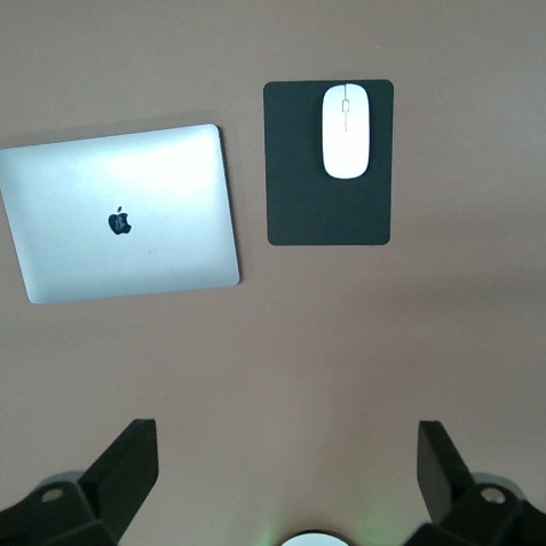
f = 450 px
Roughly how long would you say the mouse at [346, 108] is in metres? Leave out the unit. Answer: 0.11
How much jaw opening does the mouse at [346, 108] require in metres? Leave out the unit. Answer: 0.06
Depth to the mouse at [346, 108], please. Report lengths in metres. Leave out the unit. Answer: 0.54
